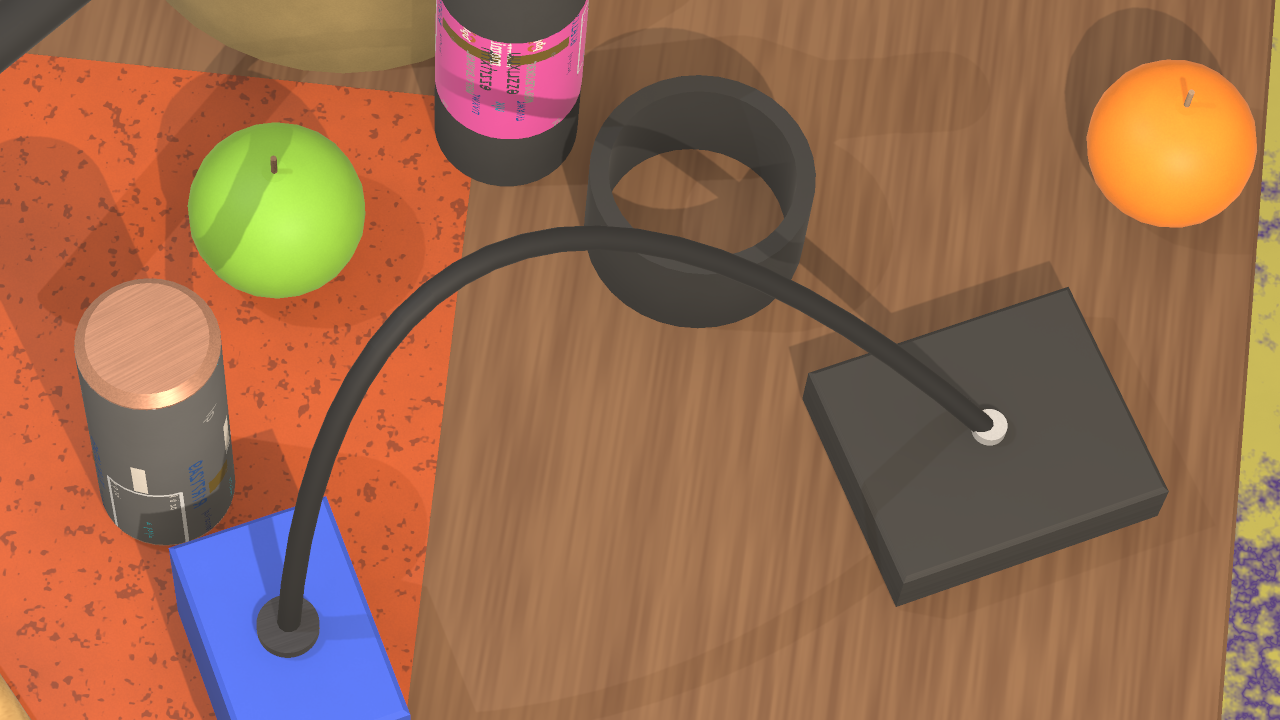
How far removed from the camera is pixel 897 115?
1529mm

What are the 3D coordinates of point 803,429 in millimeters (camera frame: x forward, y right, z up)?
(1463, 66, -28)

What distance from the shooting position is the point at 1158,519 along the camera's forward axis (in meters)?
1.455

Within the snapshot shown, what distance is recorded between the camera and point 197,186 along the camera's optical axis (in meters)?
1.439

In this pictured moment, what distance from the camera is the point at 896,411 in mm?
1437

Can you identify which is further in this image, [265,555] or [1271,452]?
[1271,452]

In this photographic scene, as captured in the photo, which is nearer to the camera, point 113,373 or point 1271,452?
point 113,373

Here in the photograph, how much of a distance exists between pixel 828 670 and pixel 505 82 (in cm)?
26.3

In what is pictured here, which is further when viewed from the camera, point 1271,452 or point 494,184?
point 1271,452

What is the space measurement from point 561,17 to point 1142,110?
0.809 ft

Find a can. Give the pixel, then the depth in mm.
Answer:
(157, 410), 1308 mm

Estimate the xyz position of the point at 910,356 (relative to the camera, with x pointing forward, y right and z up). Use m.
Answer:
(1.397, 0.104, 0.001)

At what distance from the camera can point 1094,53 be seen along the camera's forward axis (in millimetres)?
1548

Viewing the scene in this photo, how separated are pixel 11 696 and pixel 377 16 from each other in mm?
318

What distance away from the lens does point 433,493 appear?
1.441m

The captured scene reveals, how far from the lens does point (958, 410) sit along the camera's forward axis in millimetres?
1419

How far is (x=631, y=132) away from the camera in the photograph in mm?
1478

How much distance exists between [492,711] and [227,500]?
0.437 ft
